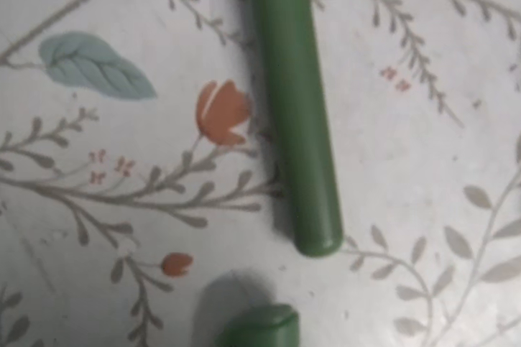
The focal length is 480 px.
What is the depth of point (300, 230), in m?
0.093
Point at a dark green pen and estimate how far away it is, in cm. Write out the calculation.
Pixel: (305, 120)
Endpoints: (255, 26), (312, 17)
Span in the image = sqrt((312 - 255)^2 + (26 - 17)^2) = 58 px
True span: about 1.0 cm
Distance = focal length * true span / span in the image = 480 * 1.0 / 58 = 8.3 cm
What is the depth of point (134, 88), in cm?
9.5
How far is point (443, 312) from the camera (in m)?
0.103
